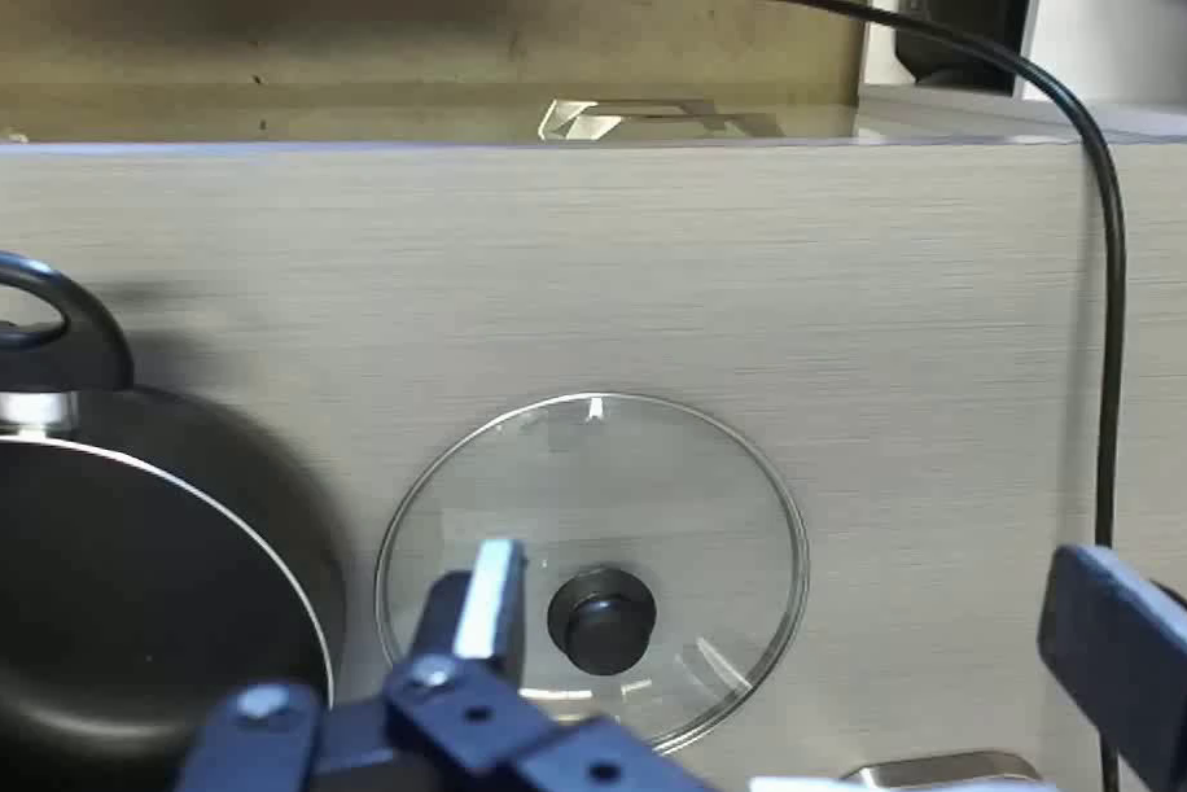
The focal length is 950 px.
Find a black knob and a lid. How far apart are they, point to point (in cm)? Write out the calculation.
Black knob: at (603, 607), depth ≈ 49.1 cm
Lid: at (643, 503), depth ≈ 53.1 cm
Gap across the image ≈ 5.7 cm
Depth gap = 53.1 - 49.1 = 4.0 cm
Straight-line distance = sqrt(gap across the image^2 + depth gap^2) = sqrt(5.7^2 + 4.0^2) = 7.0 cm
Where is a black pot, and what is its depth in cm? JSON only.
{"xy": [56, 568], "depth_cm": 50.6}
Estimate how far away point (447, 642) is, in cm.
12.6
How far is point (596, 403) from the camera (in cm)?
50.2
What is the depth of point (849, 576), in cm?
56.8
